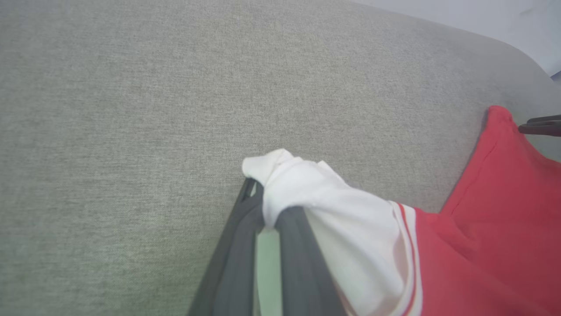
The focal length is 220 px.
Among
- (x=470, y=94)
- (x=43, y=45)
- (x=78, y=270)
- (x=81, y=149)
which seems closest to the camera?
(x=78, y=270)

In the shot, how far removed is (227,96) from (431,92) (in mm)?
231

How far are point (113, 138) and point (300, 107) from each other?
0.142 meters

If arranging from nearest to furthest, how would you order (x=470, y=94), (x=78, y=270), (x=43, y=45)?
(x=78, y=270)
(x=43, y=45)
(x=470, y=94)

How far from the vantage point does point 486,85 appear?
286 millimetres

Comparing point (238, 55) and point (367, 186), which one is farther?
point (238, 55)

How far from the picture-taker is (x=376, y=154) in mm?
186

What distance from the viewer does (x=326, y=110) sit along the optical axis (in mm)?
195

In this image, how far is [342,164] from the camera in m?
0.174

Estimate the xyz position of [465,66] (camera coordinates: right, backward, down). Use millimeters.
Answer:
(270, -299, -124)

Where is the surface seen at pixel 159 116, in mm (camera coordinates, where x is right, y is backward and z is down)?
(-89, -158, -26)

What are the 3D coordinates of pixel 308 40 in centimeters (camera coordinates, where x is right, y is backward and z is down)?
(3.3, -24.0, -12.5)

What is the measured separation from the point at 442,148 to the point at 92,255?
0.288m

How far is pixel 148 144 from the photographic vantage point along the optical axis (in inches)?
5.79

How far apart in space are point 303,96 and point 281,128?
0.139ft

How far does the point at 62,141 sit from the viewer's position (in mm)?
136

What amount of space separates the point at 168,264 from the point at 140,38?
7.57 inches

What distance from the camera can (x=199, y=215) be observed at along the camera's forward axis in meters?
0.136

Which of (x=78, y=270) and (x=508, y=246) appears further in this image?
(x=508, y=246)

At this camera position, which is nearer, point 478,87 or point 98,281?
point 98,281

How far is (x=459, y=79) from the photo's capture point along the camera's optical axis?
27.4 centimetres

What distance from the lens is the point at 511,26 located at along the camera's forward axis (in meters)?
0.551

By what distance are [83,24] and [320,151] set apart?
243 mm
